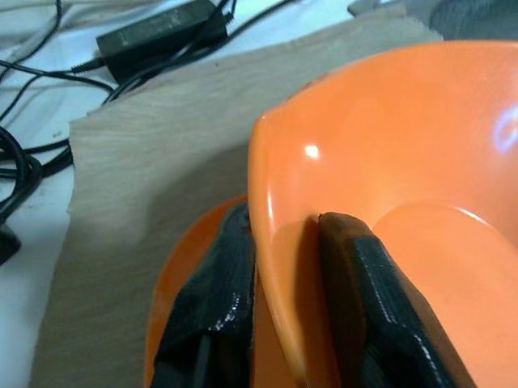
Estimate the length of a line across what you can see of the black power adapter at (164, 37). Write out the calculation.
True size ≈ 13.4 cm
Opposite edges: (103, 62), (222, 14)
Apparent size = √((222 - 103)² + (62 - 14)²) = 128 px
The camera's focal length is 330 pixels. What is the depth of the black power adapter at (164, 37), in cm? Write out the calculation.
Distance = focal length · true size / apparent size = 330 · 13.4 / 128 = 34.5 cm
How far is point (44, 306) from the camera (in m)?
0.21
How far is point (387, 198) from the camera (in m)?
0.13
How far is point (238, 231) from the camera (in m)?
0.08
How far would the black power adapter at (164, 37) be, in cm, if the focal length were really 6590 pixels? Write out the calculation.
Distance = focal length · true size / apparent size = 6590 · 13.4 / 128 = 689.9 cm
